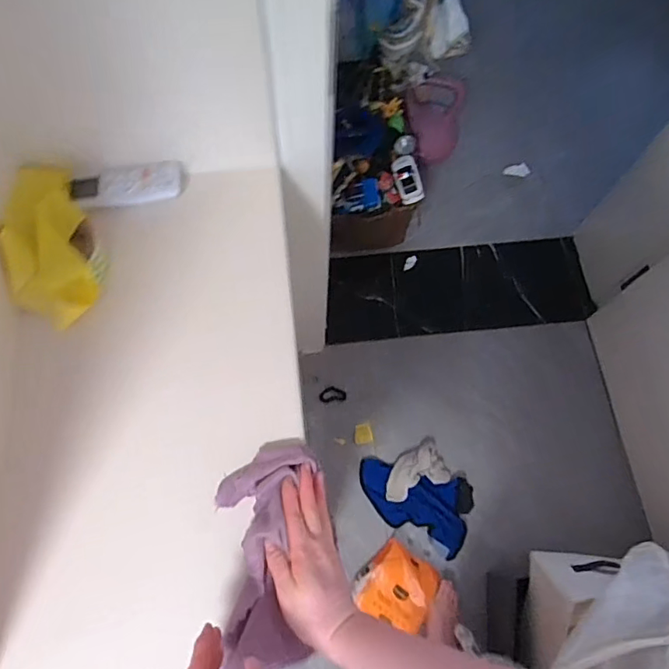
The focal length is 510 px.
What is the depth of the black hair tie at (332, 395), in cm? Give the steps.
Opposite edges: (318, 395), (346, 393)
Physical size ≈ 7.8 cm
Size in the image = √((346 − 318)² + (395 − 393)²) = 28 px
Distance = focal length × physical size ÷ size in the image = 510 × 7.8 ÷ 28 = 142.1 cm
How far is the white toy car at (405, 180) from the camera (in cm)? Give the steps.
Opposite edges: (400, 156), (414, 204)
Physical size ≈ 13.6 cm
Size in the image = √((414 − 400)² + (204 − 156)²) = 50 px
Distance = focal length × physical size ÷ size in the image = 510 × 13.6 ÷ 50 = 138.7 cm
